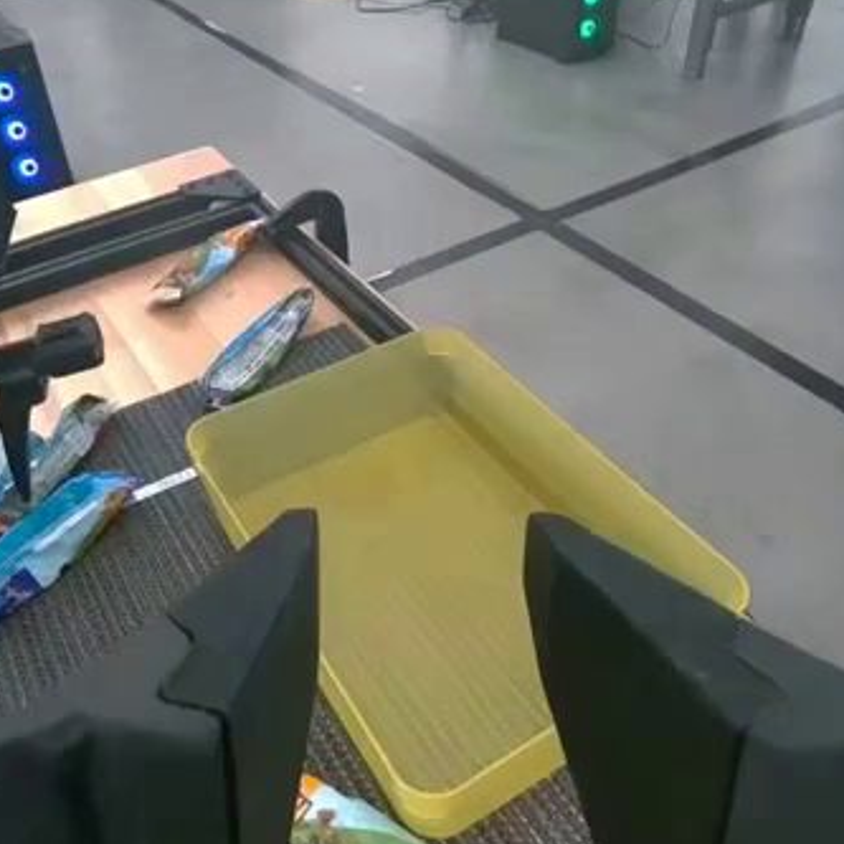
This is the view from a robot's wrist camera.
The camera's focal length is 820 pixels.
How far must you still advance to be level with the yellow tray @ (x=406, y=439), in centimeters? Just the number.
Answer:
40.4
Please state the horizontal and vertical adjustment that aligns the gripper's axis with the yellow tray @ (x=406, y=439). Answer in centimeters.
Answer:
right: 2.8, down: 14.7
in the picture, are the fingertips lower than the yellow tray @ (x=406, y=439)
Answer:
yes
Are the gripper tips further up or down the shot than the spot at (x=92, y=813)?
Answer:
up
